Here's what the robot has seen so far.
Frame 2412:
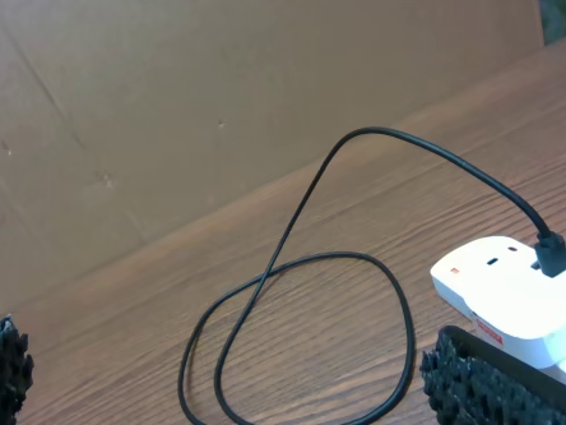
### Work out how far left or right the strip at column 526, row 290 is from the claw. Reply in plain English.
About 15.6 cm right.

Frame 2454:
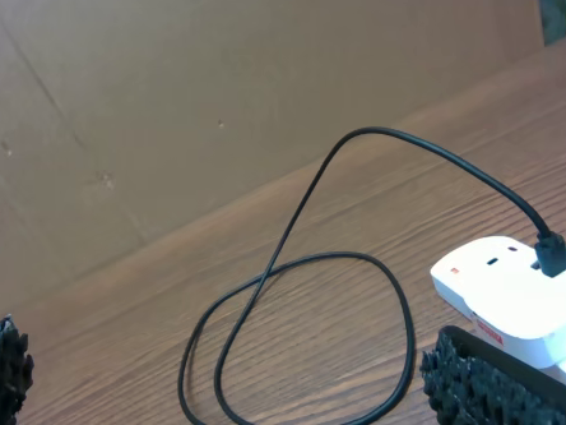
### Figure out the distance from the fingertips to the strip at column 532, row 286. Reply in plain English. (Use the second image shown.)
About 20.5 cm straight-line.

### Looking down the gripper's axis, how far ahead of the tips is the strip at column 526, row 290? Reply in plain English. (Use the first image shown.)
10.9 cm forward.

